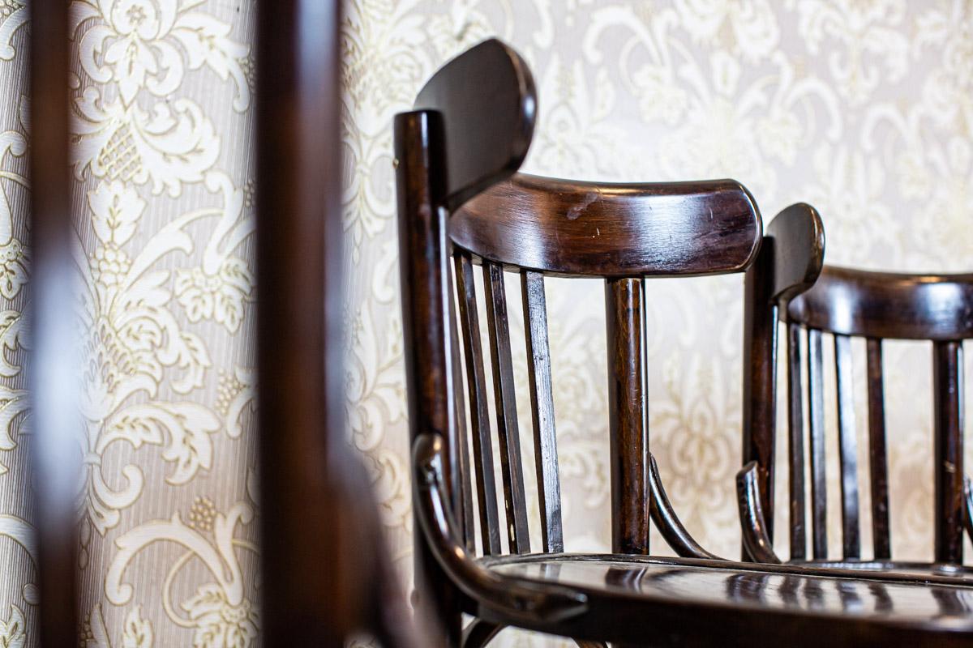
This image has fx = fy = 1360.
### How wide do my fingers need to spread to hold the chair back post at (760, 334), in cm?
4 centimeters

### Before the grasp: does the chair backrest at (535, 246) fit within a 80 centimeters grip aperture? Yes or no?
yes

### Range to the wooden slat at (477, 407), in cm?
121 centimeters

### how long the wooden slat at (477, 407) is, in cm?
27 centimeters

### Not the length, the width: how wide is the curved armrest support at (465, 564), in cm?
2 centimeters

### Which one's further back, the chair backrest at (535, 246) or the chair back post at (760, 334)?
the chair back post

